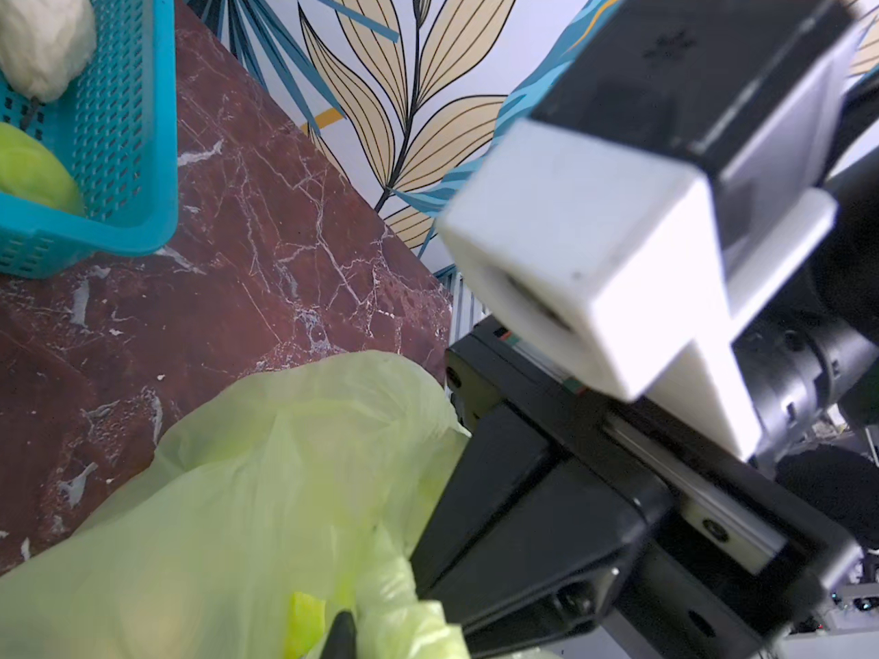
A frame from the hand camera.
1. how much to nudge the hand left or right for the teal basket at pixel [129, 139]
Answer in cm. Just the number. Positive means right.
-15.3
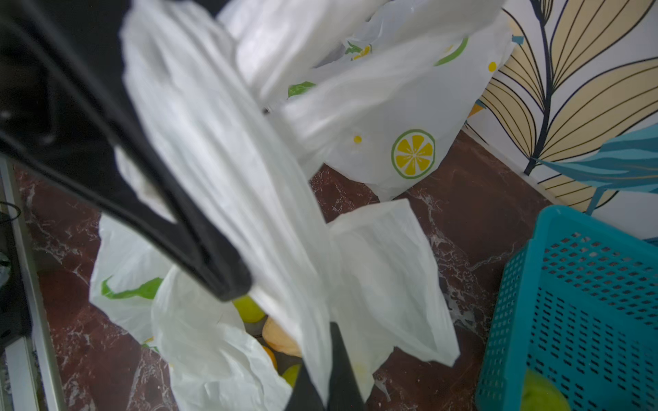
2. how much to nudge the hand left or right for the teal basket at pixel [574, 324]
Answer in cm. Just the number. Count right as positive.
34.1
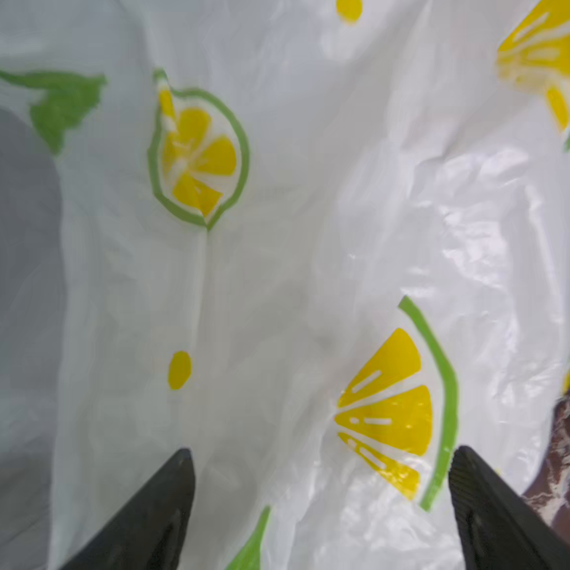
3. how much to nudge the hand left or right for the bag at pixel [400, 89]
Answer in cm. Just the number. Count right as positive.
2.8
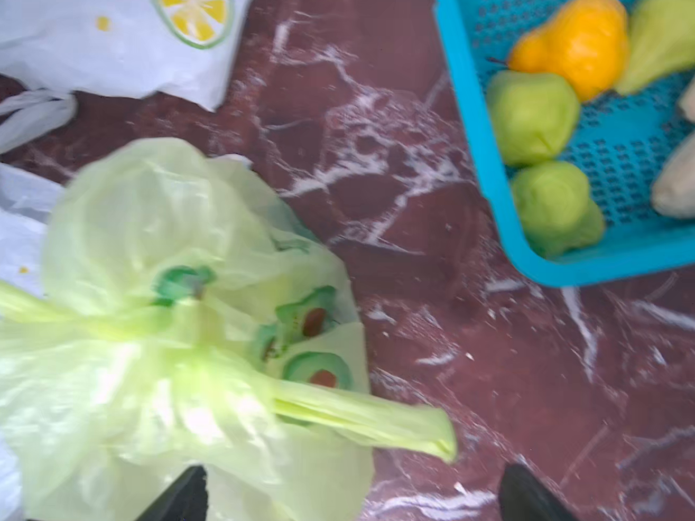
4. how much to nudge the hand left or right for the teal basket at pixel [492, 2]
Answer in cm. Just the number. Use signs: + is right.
12.0
